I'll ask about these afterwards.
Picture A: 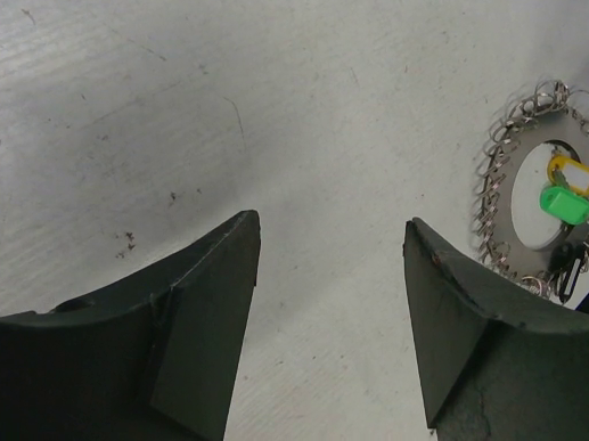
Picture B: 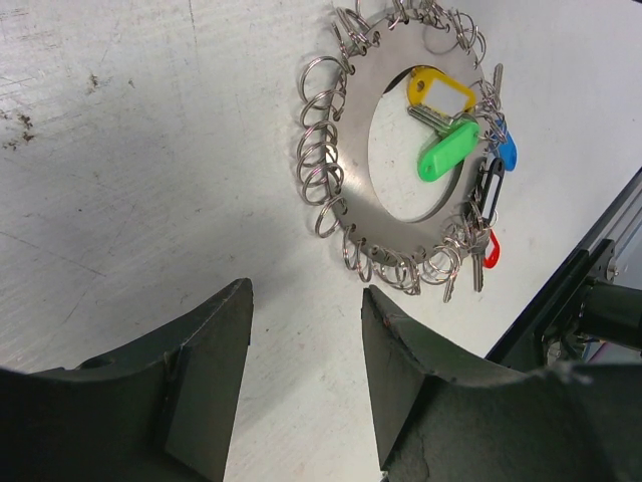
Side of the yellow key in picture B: right.
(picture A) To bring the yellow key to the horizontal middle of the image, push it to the left.
